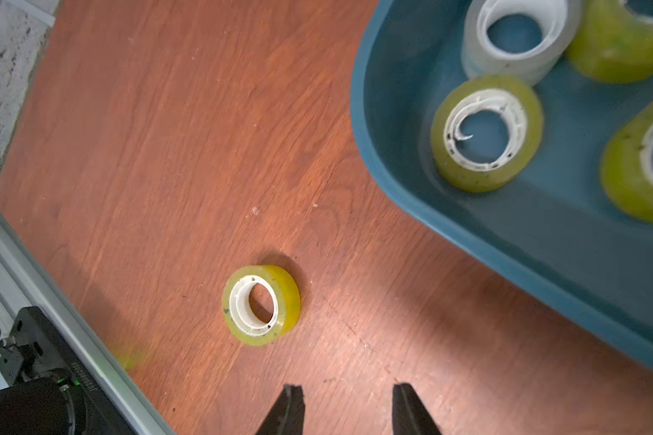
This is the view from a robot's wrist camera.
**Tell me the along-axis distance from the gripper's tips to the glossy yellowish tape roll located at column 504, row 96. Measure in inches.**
3 in in the pointing direction.

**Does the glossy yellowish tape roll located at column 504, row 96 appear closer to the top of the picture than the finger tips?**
Yes.

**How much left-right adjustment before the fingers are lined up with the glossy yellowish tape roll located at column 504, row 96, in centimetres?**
Looks like 7 cm right.

